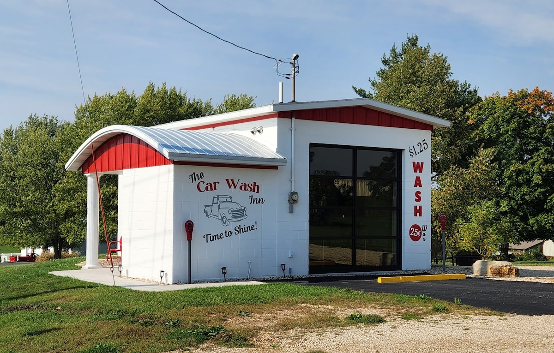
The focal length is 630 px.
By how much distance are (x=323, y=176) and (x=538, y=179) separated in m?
23.8

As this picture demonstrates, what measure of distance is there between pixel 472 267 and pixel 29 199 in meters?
29.4

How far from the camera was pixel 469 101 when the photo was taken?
41406mm

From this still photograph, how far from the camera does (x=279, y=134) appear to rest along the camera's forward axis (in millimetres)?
16234

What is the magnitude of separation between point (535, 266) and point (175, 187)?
51.9ft

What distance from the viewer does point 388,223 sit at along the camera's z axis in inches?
717

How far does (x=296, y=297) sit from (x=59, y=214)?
102ft

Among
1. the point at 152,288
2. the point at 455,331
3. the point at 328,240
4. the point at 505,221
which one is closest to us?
the point at 455,331

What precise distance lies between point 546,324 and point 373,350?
3245mm

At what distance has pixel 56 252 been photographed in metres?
42.1

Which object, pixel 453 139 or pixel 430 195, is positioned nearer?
pixel 430 195

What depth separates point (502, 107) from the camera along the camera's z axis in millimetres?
38156

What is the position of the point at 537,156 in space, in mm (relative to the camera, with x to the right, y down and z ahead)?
(15236, -1161, 36875)

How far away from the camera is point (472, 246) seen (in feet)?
75.5

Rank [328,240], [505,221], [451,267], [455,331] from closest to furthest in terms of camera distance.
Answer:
[455,331] < [328,240] < [451,267] < [505,221]

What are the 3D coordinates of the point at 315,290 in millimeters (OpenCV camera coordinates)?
(759, 2253, 12414)

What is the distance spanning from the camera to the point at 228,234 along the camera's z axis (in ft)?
49.9

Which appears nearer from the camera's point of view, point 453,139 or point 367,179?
point 367,179

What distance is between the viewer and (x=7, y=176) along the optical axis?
42000 mm

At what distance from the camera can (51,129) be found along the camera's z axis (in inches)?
2098

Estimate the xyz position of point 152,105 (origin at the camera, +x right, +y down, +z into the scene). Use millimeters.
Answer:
(-7508, -4263, 38062)

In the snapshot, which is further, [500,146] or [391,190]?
[500,146]

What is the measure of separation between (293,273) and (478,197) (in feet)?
55.5
